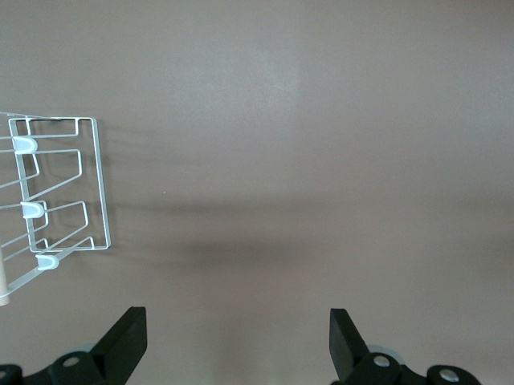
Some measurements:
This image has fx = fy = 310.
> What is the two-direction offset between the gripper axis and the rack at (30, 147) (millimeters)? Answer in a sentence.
The alignment correction needed for the rack at (30, 147) in the end effector's frame is 272 millimeters to the left and 102 millimeters up.
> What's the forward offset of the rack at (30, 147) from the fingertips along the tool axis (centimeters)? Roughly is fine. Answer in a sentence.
The forward distance from the fingertips along the approach axis to the rack at (30, 147) is 22 centimeters.
